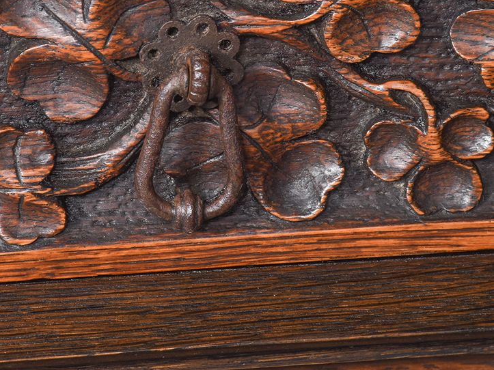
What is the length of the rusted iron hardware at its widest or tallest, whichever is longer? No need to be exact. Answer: 73 millimetres
